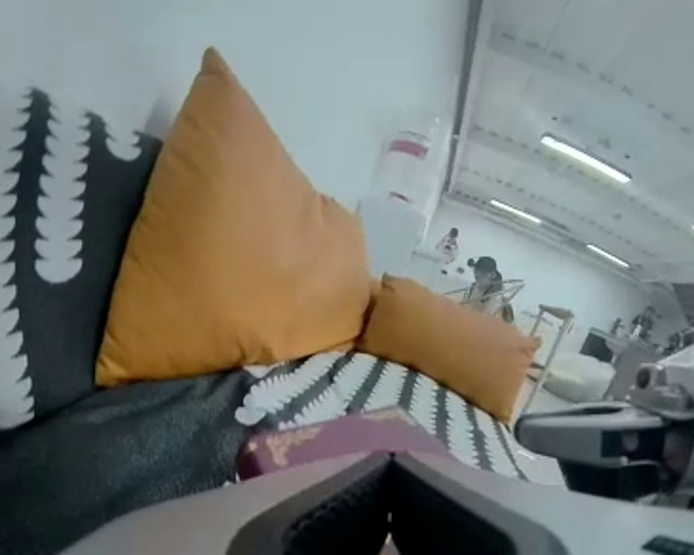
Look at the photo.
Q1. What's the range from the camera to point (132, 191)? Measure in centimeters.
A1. 28.1 centimeters

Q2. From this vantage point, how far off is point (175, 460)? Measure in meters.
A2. 0.213 meters

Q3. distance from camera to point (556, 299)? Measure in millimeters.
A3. 4712 millimeters

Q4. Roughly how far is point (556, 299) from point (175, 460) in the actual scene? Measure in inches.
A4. 242.5 inches

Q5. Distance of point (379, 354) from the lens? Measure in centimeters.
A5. 58.9 centimeters

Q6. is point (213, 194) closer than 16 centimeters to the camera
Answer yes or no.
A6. No

